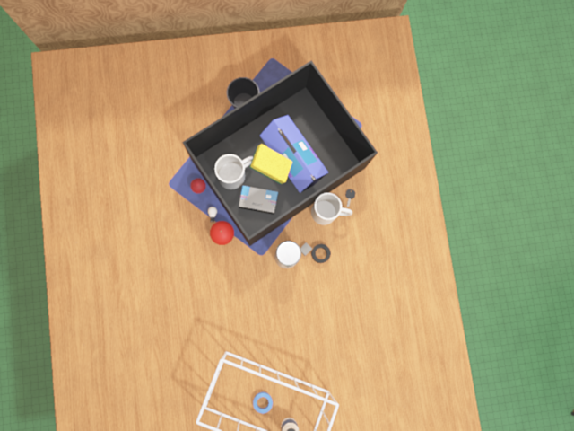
What's the distance to the box near (295, 152) from the camera position?
1.42 metres
How far is the sponge near (271, 164) from where the picture was taken?
1.39 metres
Tell me which of the point at (265, 3) and the point at (12, 285) is more distant from the lens.
the point at (12, 285)
What is the distance between the camera and the mug near (327, 209)?
1.53 metres
